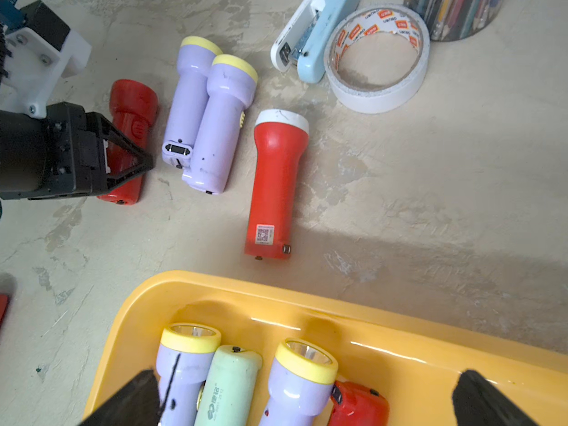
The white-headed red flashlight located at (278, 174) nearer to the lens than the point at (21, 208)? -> Yep.
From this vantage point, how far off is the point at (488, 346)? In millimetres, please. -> 145
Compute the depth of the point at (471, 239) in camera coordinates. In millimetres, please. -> 223
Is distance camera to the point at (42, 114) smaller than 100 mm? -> Nope.
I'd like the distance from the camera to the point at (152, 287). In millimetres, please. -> 227
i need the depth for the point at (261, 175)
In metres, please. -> 0.263
